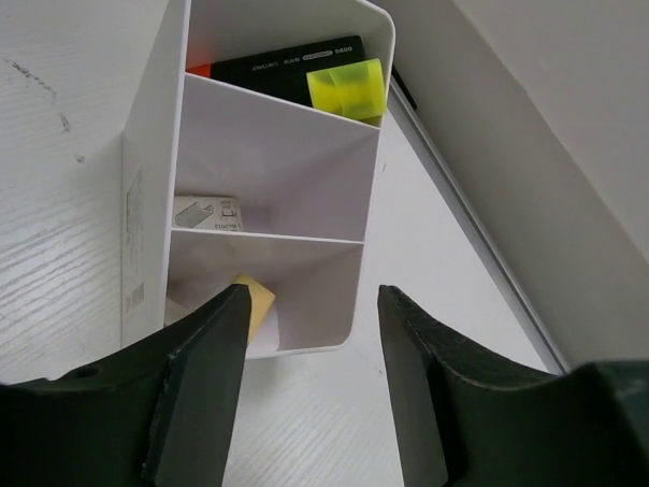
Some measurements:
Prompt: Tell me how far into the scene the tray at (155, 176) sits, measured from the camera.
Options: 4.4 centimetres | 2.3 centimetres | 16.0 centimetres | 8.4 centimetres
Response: 16.0 centimetres

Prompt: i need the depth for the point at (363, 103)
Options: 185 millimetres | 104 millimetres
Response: 185 millimetres

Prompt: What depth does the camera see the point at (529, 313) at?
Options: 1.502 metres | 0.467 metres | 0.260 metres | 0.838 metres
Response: 0.467 metres

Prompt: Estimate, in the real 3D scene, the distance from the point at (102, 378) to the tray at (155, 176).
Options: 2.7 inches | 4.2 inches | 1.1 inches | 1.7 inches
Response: 4.2 inches

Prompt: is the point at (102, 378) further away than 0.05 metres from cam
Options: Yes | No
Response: Yes

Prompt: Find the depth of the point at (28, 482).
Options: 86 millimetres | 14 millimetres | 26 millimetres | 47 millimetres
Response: 47 millimetres

